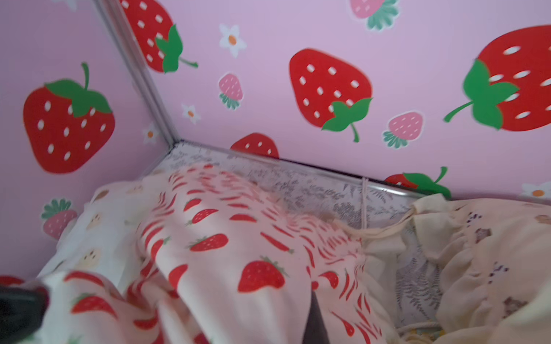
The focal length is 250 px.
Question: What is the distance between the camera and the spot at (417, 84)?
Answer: 43.3 centimetres

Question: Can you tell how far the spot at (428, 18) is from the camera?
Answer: 36.7 centimetres

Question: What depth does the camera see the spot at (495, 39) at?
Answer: 33.7 centimetres

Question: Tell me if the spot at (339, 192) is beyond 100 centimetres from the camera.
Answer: no

